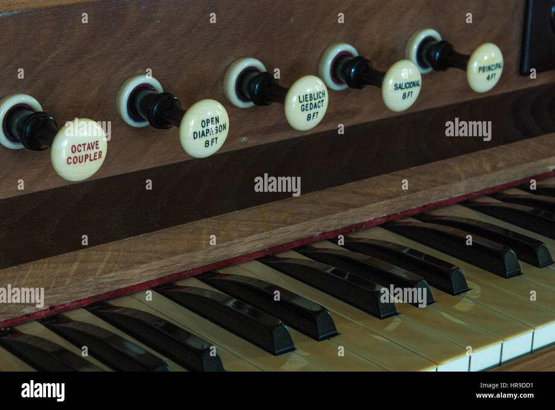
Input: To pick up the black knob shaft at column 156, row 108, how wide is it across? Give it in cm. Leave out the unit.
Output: 1.7
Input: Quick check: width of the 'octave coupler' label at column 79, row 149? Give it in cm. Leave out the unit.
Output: 3.1
